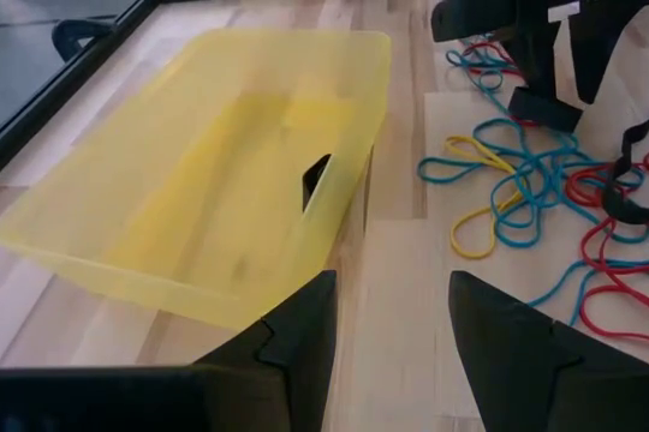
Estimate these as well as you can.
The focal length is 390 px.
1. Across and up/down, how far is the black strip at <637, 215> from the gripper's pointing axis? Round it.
In the end effector's frame, pointing the fingers straight at the black strip at <637, 215> calls for a shift of 17 centimetres right and 3 centimetres down.
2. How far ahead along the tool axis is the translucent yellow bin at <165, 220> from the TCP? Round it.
19 centimetres ahead.
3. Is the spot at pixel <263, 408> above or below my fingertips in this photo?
In the photo, the spot at pixel <263, 408> is below the fingertips.
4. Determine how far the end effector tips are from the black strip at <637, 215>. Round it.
I estimate 22 centimetres.
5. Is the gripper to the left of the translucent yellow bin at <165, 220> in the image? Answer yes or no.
No
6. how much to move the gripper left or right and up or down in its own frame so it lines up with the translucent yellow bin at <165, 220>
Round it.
The gripper should go 16 centimetres left and 5 centimetres down.
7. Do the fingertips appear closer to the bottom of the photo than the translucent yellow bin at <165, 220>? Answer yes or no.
Yes.
